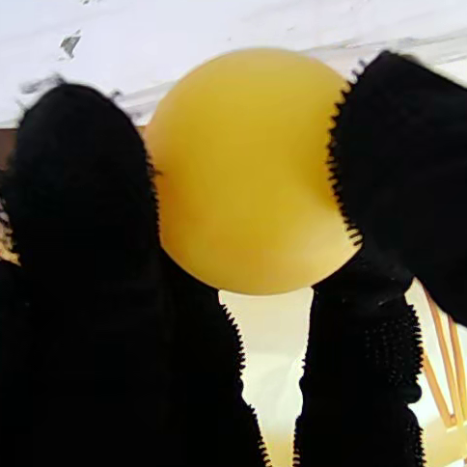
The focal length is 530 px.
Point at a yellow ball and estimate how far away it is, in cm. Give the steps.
Position in the image: (237, 134)
Opposite edges: (241, 50), (256, 294)
Span in the image = √((256 − 241)² + (294 − 50)²) = 244 px
Actual span ≈ 4.9 cm
Depth = focal length × actual span / span in the image = 530 × 4.9 / 244 = 10.6 cm
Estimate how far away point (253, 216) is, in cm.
10.1
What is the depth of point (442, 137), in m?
0.070
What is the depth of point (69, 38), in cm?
29.8
